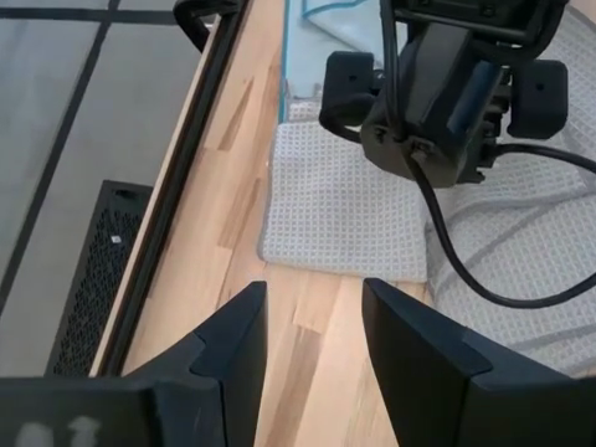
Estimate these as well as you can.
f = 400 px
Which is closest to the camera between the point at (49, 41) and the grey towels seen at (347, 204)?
Of the point at (49, 41) and the grey towels seen at (347, 204), the shallower in depth is the grey towels seen at (347, 204).
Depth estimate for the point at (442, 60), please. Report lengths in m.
From the lens, the point at (442, 60) is about 0.200 m away.
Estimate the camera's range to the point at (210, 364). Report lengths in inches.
The distance between the lens and the point at (210, 364) is 2.4 in.
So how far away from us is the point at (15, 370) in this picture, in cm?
The z-distance from the camera to the point at (15, 370) is 157.9 cm.
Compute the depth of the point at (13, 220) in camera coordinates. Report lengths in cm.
In this image, the depth of the point at (13, 220) is roughly 178.1 cm.
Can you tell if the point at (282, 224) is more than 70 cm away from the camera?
no
